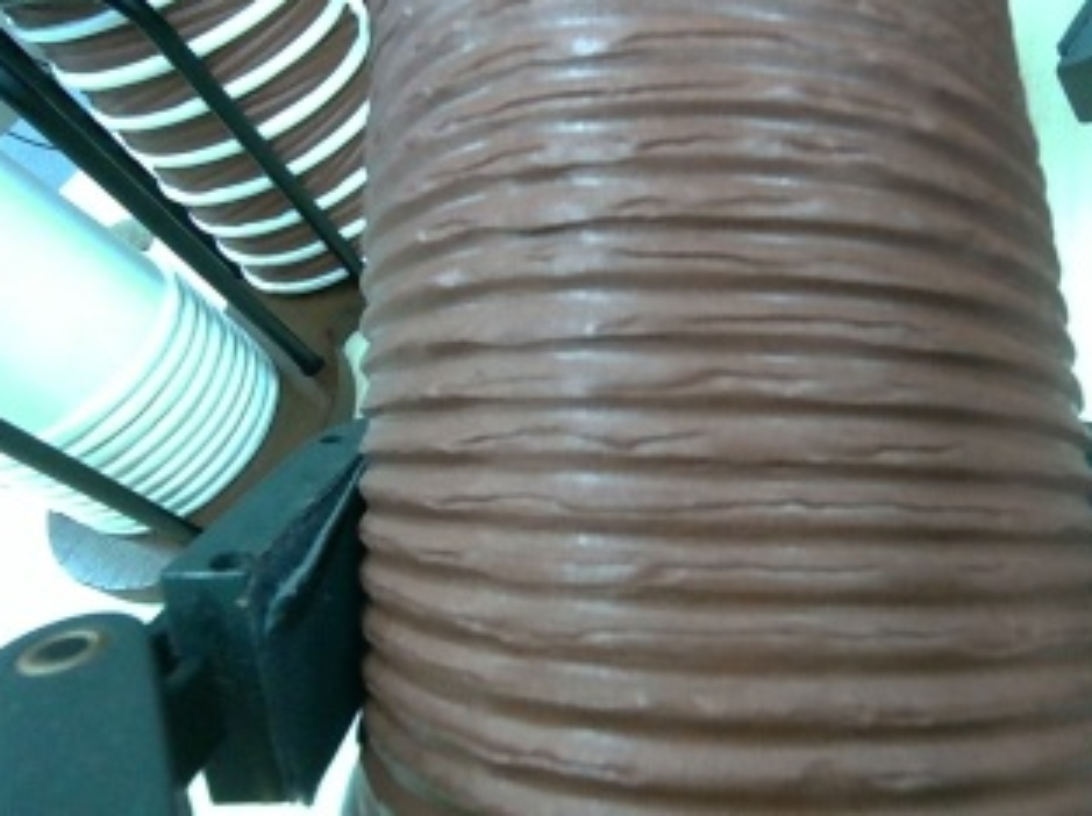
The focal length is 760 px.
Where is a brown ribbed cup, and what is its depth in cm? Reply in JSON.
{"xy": [737, 570], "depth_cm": 5.0}
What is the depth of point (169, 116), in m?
0.213
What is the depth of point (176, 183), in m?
0.239
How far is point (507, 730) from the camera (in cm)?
5.1
